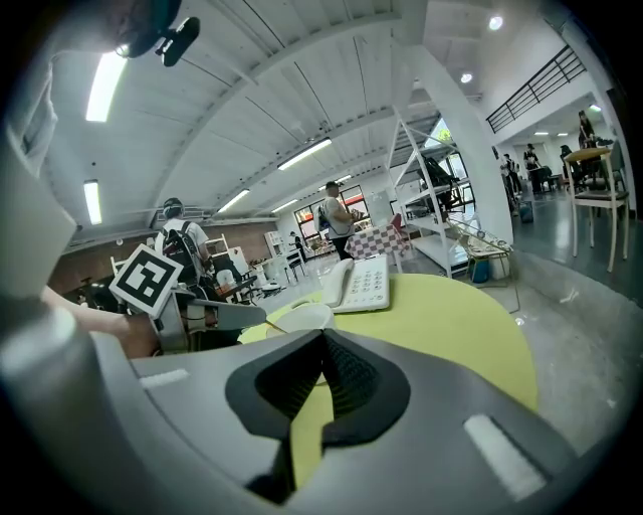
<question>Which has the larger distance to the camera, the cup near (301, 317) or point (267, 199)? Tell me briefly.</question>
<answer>Between the cup near (301, 317) and point (267, 199), the one lying at greater depth is point (267, 199).</answer>
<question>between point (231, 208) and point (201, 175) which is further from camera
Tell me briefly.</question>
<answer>Measured from the camera, the farther of point (231, 208) and point (201, 175) is point (231, 208).</answer>
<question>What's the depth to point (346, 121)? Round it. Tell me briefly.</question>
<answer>The distance from the camera to point (346, 121) is 2.2 meters.</answer>
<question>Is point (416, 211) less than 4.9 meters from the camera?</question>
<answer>yes</answer>
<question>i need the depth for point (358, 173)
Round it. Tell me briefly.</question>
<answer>From the lens, point (358, 173) is about 4.2 meters away.</answer>
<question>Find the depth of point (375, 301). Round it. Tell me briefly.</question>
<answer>Relative to the camera, point (375, 301) sits at a depth of 0.3 meters.</answer>
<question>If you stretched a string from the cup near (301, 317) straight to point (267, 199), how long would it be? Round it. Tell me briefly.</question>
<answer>The distance separating the cup near (301, 317) and point (267, 199) is roughly 4.5 meters.</answer>
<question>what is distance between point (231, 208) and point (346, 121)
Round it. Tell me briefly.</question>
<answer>distance from point (231, 208) to point (346, 121) is roughly 3.6 meters</answer>
